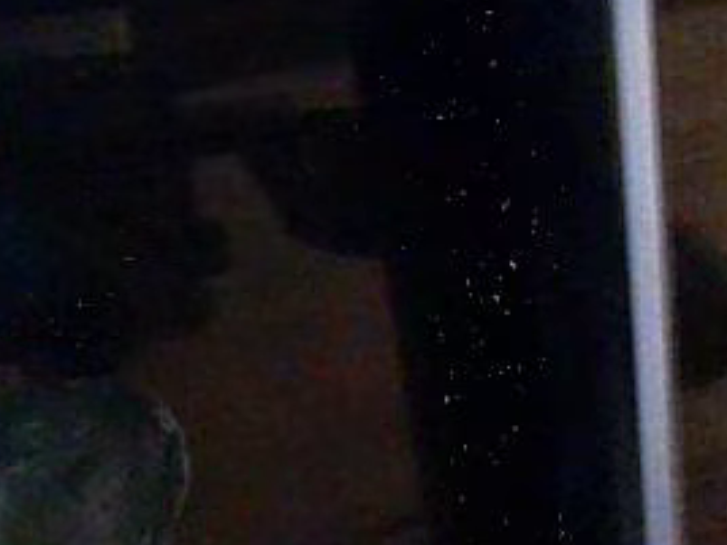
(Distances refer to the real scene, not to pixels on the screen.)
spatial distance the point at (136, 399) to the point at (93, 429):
0.011 m.
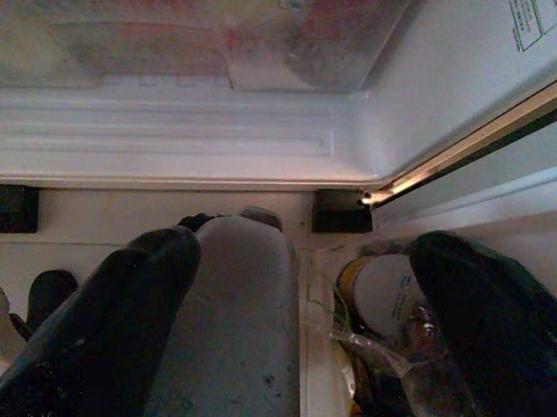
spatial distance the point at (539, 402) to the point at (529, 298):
0.017 m.
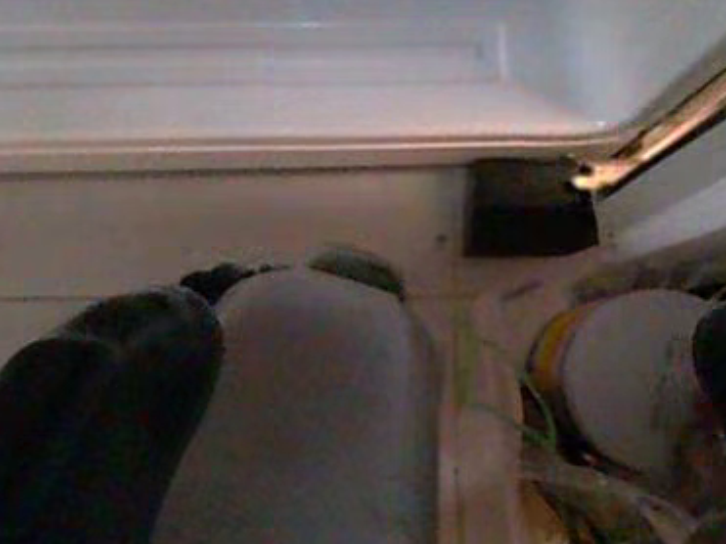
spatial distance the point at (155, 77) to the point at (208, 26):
0.041 m.
